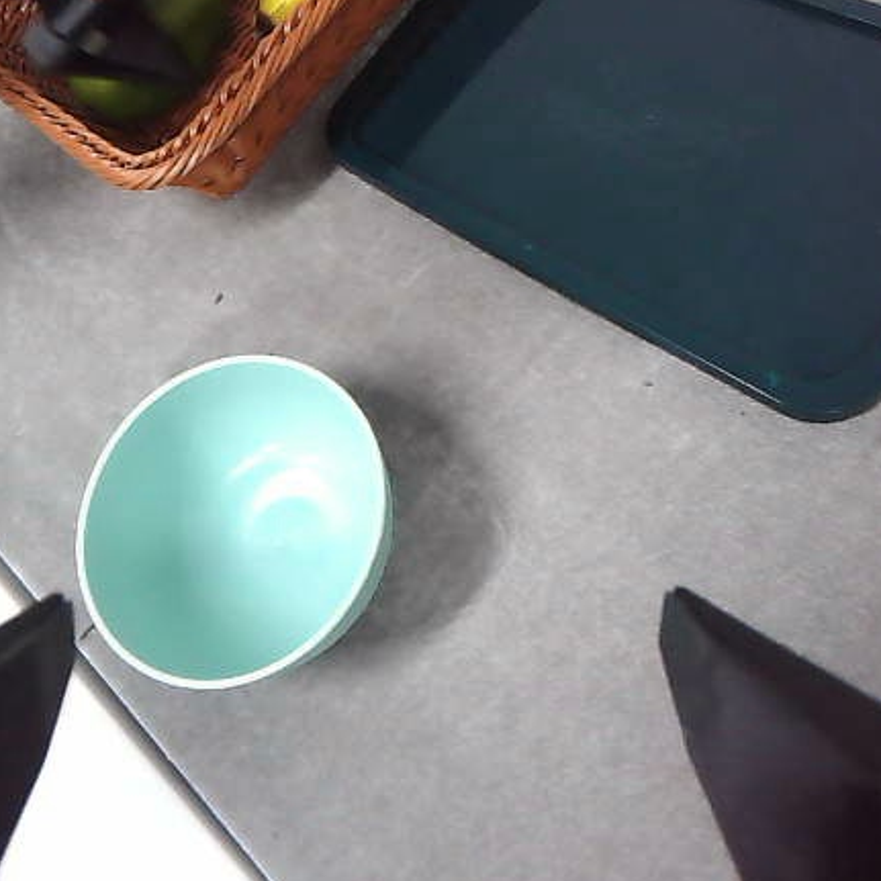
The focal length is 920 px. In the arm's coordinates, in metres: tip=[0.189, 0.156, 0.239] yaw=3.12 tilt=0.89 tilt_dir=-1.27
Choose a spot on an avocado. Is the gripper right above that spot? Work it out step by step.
Avocado: pixel (172, 9)
Spot straight below the gripper: (605, 765)
Offset right in the image ≈ -0.162 m
Offset up in the image ≈ 0.343 m
Image right, in the arm's axes = (cos(yaw), sin(yaw)) = (cos(3.12), sin(3.12)) = (-1.000, 0.022)
Image up, in the arm's axes = (-sin(yaw), cos(yaw)) = (-0.022, -1.000)
Move = offset right × image right + offset up × image up = -0.162 × (-1.000, 0.022) + 0.343 × (-0.022, -1.000) = (0.154, -0.347) m
Goal = tip + move = (0.189, 0.156) + (0.154, -0.347) = (0.343, -0.191) m
Distance to move = √(0.154² + (-0.347)²) = 0.380 m
Lined up (within 0.02 m)? 0.380 ≥ 0.02, so no
